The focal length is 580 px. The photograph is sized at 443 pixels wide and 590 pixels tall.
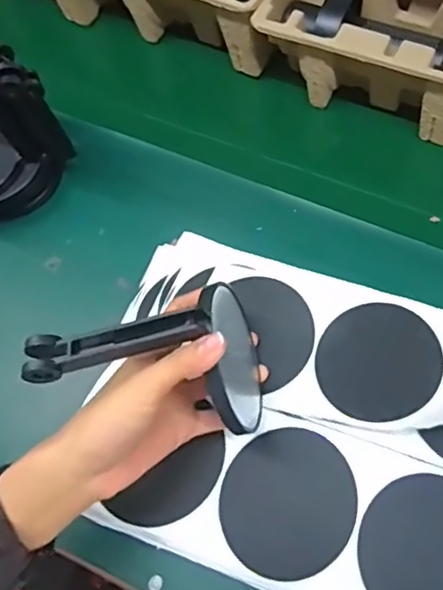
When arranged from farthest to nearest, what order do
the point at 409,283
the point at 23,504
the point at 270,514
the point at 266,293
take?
the point at 409,283 > the point at 266,293 > the point at 270,514 > the point at 23,504

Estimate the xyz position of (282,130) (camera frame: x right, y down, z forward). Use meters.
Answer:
(0.070, -0.188, 0.634)

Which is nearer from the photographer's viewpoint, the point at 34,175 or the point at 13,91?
the point at 13,91

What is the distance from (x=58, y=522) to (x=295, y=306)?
21.3 cm

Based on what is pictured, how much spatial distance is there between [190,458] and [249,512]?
0.06 metres

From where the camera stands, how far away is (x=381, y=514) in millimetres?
410

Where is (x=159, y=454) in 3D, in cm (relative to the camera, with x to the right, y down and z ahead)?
(-3.6, 9.9, 39.3)

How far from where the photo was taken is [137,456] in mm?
380

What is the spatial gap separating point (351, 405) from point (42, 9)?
2.202 feet

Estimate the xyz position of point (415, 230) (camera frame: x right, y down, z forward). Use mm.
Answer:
(190, -63, 537)

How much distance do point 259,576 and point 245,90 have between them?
48.4cm

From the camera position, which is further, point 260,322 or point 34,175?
point 34,175

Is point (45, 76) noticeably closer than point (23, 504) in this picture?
No

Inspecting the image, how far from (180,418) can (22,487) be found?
96 millimetres

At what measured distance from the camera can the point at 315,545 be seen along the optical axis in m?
0.41

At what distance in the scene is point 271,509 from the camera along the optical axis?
0.43 metres

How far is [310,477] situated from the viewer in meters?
0.43

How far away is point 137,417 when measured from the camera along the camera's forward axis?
356 millimetres

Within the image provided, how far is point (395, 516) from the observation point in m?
0.41

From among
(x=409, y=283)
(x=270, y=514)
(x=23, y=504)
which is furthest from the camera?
(x=409, y=283)

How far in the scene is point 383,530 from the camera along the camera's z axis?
1.333ft

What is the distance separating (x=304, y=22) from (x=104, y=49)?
13.01 inches

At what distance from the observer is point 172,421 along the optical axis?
1.299ft
